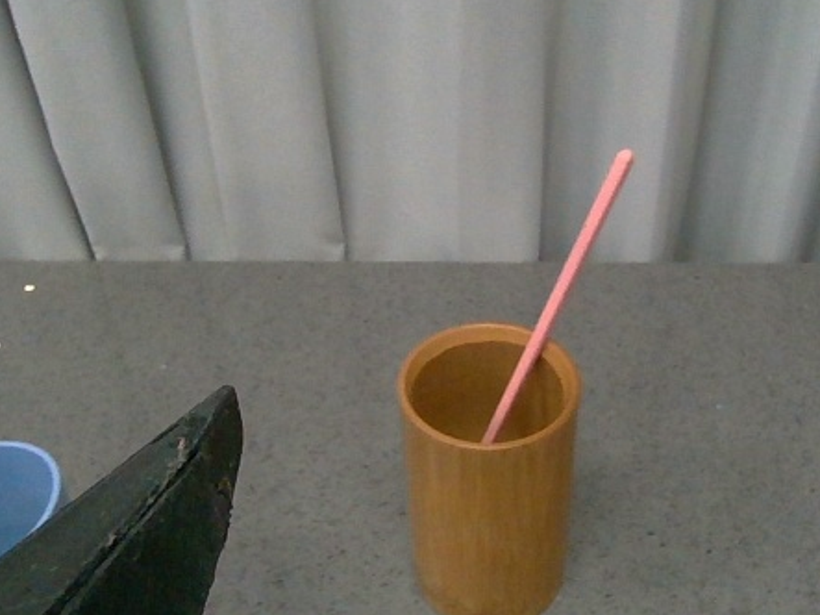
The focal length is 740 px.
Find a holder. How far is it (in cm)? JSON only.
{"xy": [489, 476], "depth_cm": 30.0}
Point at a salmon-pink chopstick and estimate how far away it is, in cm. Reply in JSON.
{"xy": [559, 297], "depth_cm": 33.6}
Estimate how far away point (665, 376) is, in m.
0.514
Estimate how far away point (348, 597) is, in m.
0.373
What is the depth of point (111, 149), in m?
0.581
